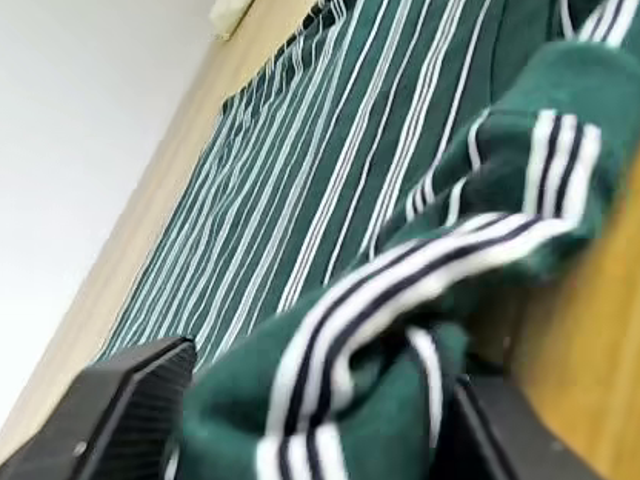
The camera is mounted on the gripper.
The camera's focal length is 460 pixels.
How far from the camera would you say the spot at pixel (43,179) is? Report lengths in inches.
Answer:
24.6 in.
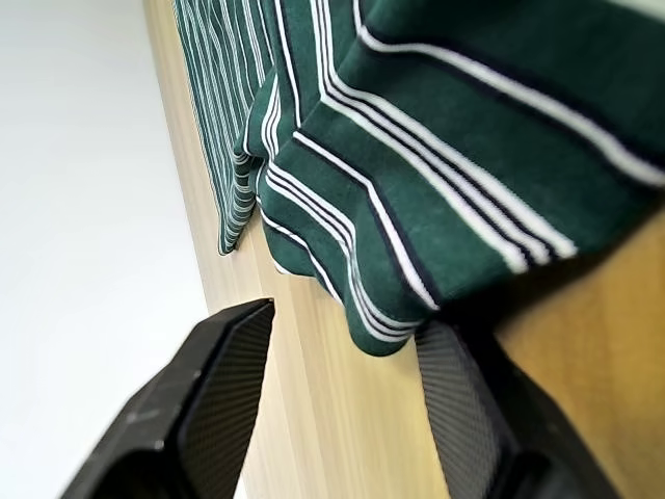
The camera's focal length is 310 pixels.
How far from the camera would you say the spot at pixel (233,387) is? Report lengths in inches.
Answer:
2.8 in.
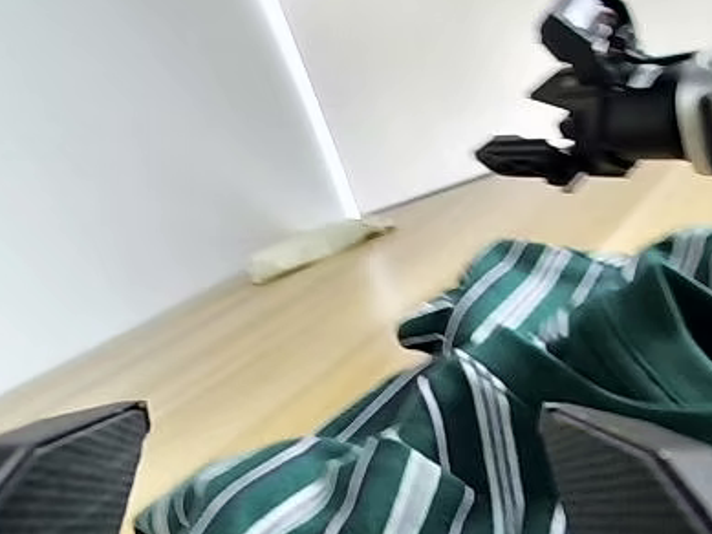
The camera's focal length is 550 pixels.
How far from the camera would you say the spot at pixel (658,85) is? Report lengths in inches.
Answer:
13.9 in.
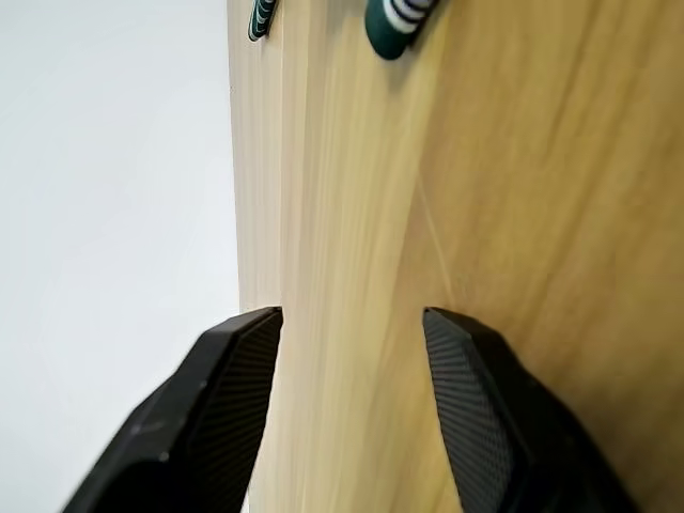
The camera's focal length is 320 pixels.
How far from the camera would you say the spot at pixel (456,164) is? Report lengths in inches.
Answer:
3.8 in.
